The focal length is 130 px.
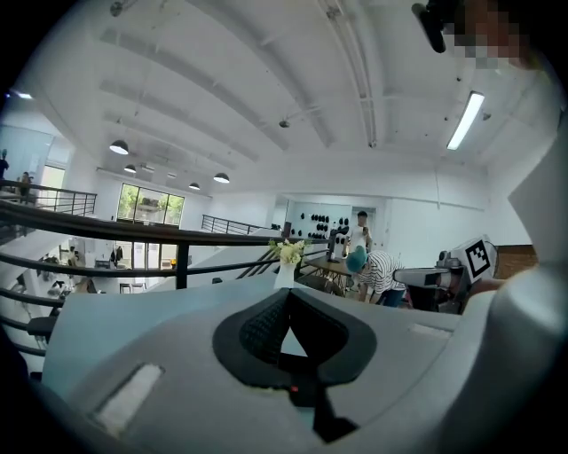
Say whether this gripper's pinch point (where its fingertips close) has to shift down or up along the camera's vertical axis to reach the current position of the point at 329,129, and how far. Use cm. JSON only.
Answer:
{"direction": "up", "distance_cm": 246.2}

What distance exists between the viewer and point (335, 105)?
2.127 meters

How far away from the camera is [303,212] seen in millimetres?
5562

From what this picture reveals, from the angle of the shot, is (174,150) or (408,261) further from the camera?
(174,150)

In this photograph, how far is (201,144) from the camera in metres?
4.028

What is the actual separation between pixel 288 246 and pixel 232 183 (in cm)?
612.2

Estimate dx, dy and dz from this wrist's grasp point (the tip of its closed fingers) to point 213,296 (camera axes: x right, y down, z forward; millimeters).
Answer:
(-356, 295, 444)

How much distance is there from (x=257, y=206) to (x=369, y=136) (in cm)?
402.5

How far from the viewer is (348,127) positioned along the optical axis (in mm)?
2602

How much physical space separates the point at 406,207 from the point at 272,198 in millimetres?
3885

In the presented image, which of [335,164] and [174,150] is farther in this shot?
[174,150]

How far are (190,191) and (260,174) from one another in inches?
152.37

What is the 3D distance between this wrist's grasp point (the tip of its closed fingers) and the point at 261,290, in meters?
0.719

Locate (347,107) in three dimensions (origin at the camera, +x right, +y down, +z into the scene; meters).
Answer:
(1.259, -2.388, 2.072)

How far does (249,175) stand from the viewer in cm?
521.3

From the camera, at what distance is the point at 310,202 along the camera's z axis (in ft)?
17.968

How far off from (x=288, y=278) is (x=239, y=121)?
4.170 metres

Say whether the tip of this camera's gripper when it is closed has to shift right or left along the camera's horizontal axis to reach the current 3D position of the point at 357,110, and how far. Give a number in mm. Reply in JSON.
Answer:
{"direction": "right", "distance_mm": 1451}

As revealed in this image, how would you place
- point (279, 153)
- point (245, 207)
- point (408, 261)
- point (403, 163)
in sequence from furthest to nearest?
point (245, 207), point (279, 153), point (403, 163), point (408, 261)

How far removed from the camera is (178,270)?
593 millimetres

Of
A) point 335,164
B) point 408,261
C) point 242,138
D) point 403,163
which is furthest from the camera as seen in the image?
point 242,138

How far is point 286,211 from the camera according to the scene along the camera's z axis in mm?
5459

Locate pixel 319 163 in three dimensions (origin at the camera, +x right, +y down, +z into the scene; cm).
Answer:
(97.5, -178.5, 366.3)

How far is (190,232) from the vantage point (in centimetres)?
63.9

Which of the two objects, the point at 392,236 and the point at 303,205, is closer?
the point at 392,236

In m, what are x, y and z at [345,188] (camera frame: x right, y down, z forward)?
(1.504, -0.906, 3.138)

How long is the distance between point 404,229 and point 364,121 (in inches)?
92.44
